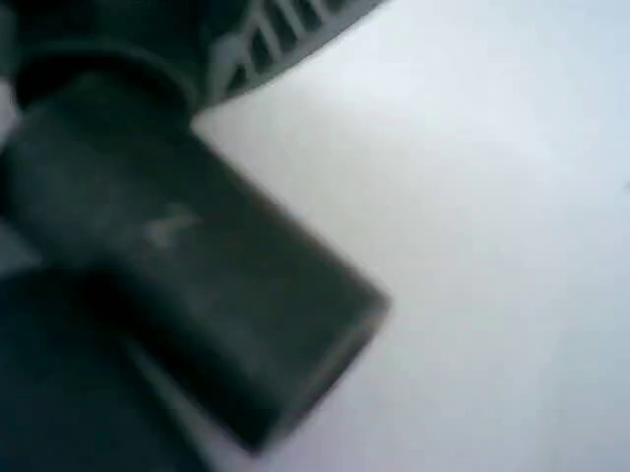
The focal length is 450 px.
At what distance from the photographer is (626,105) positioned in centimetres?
11.4

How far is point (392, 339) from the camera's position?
158 mm

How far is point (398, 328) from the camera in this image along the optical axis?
0.509ft

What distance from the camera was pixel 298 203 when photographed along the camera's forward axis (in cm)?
13.3

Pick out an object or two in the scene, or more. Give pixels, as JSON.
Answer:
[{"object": "dark sleeve", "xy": [227, 315]}]
